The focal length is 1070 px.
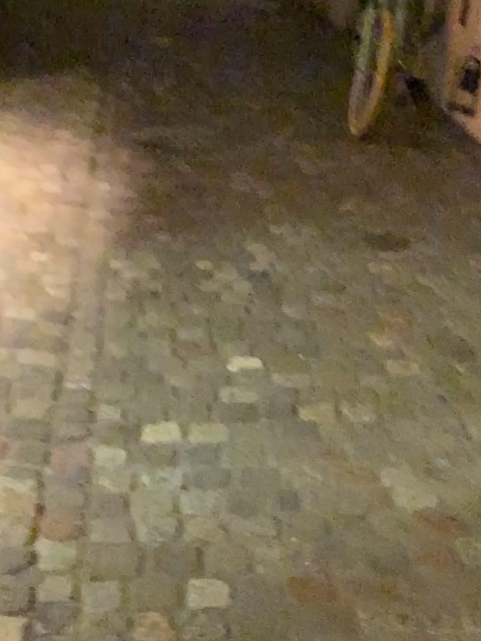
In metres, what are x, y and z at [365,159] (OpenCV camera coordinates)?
(0.56, -0.72, 4.82)

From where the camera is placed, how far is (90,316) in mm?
3274

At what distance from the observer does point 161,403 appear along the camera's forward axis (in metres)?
2.76

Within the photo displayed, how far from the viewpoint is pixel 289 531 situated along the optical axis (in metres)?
2.20

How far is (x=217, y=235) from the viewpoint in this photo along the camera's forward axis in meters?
4.00

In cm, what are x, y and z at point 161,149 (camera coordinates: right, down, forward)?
(-34, -75, 476)

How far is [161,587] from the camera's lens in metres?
2.02

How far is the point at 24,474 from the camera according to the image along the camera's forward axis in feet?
7.81

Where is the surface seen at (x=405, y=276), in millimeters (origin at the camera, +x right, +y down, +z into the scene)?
(577, -153, 3726)

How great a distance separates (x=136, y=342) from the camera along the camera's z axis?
3120mm

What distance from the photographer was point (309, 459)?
8.19ft

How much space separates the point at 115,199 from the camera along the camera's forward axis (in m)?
4.26
